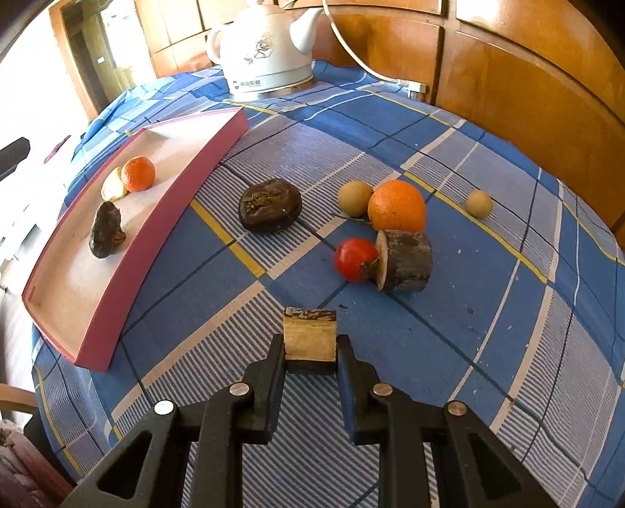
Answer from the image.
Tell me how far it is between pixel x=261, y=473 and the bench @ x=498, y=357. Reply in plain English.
Close to 156 mm.

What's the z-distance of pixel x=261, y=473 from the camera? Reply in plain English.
Pixel x=261, y=473 sits about 89 mm away.

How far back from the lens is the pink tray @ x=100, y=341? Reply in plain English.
About 112 mm from the camera.

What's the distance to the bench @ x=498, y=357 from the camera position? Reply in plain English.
116 mm or so.

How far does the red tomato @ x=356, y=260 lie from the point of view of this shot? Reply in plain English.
Roughly 138 mm.

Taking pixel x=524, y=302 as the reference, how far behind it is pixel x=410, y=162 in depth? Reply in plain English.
86 mm, approximately.

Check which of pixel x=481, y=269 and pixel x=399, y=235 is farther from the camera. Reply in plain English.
Pixel x=481, y=269 is further.

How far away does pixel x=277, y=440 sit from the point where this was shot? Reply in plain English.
It's 100 mm away.

